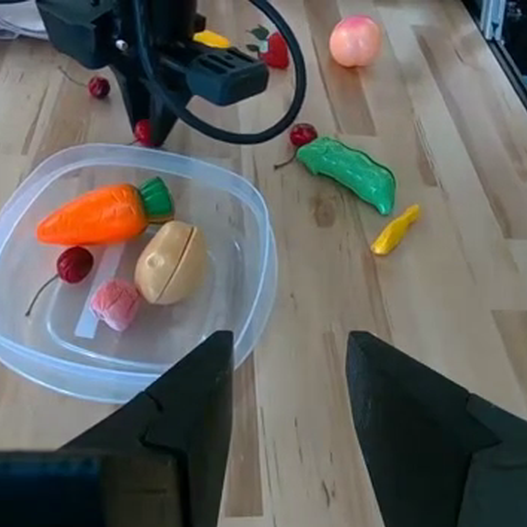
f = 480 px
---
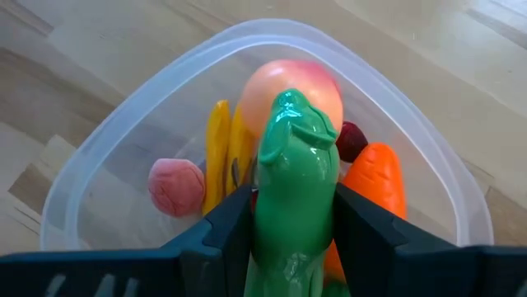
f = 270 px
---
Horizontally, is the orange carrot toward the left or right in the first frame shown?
left
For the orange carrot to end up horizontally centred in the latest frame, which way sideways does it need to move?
left
